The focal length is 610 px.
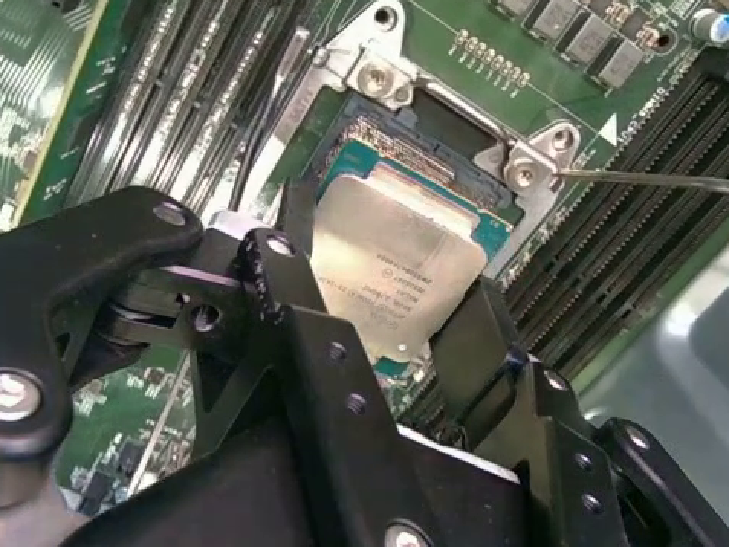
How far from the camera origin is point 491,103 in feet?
0.519

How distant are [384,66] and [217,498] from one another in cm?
11.5

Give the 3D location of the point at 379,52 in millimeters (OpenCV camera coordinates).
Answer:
(4, -54, 149)

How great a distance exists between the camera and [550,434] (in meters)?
0.098

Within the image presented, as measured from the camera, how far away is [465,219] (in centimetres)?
14.4

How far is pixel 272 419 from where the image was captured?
0.080 m

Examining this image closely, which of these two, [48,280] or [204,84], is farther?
[204,84]

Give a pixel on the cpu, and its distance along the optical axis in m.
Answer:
(402, 266), 0.144 m

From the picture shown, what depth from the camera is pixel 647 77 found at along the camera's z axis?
15.8 cm

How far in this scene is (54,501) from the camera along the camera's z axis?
61 mm

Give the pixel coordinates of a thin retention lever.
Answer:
[699, 184]

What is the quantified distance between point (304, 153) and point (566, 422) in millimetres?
93

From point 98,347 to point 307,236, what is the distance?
4.7 cm

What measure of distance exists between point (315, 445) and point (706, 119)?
0.144 meters

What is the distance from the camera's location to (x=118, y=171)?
15.9 centimetres

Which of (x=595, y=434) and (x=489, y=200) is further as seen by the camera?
(x=489, y=200)

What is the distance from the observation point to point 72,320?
0.081 m

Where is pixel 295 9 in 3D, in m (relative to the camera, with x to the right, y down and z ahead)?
(-0.016, -0.063, 0.145)

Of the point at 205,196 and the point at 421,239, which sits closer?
the point at 421,239
